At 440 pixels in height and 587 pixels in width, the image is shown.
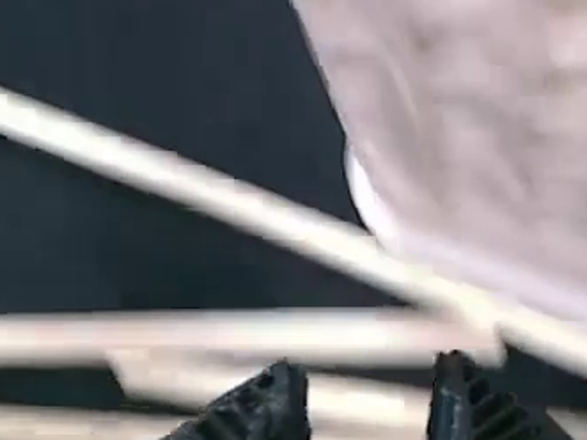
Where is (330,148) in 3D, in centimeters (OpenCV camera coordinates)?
(0.8, -1.6, 18.3)

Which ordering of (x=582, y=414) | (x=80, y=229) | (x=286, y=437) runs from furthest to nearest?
(x=80, y=229) → (x=582, y=414) → (x=286, y=437)

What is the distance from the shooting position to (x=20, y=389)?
183mm

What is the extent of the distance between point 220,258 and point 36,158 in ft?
0.171

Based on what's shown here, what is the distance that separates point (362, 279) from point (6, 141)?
0.092m

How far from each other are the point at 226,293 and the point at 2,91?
0.254ft

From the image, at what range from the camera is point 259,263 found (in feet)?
0.584

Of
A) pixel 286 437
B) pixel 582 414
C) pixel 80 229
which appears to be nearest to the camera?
pixel 286 437

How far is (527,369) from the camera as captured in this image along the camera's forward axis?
0.159 metres

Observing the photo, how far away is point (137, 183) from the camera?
190 mm

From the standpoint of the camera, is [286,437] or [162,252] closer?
[286,437]

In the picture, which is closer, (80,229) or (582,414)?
(582,414)

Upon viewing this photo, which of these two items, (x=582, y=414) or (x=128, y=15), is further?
(x=128, y=15)

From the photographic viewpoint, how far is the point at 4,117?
0.663 ft

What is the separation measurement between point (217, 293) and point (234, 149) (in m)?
0.034

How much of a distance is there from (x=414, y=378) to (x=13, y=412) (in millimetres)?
89

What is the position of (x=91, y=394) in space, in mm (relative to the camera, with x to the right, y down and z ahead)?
(-44, 38, 178)

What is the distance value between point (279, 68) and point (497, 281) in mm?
71

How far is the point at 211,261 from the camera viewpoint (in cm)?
18.0

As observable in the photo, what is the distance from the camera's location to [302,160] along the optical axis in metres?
0.183

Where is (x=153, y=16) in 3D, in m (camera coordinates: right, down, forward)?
(-0.033, -0.049, 0.203)

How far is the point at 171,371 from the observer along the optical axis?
0.175m

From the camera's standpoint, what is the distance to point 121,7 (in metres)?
0.206
